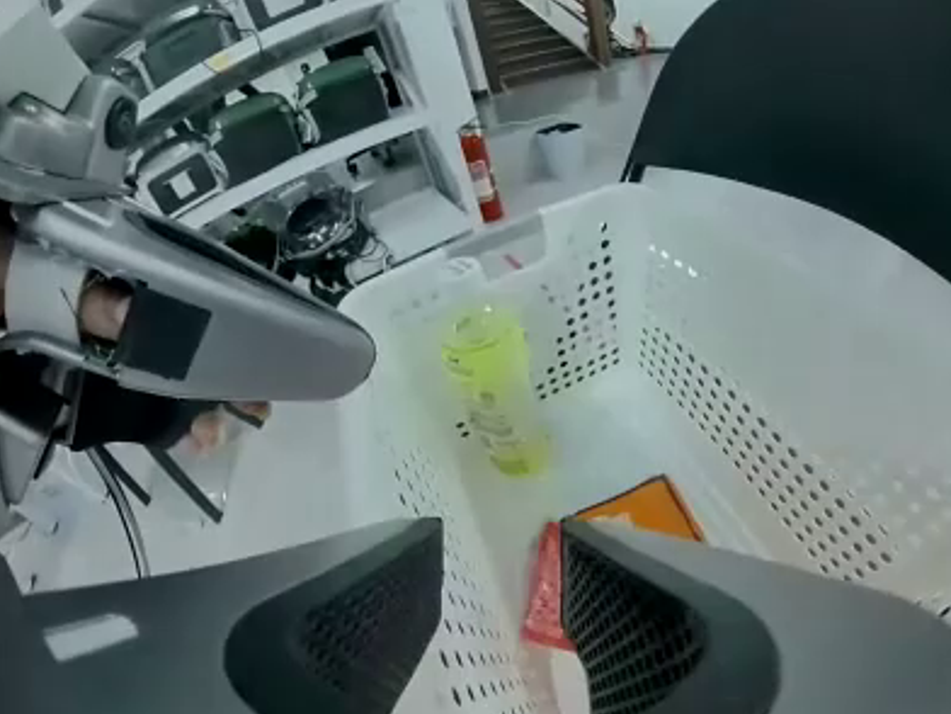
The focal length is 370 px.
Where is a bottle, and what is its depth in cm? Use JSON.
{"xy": [486, 338], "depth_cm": 23.0}
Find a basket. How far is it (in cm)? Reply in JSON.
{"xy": [816, 438], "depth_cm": 18.5}
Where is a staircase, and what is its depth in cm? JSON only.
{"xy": [517, 40], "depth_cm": 344.8}
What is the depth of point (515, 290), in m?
0.298
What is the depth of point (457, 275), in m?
0.215
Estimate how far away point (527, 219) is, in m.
0.270
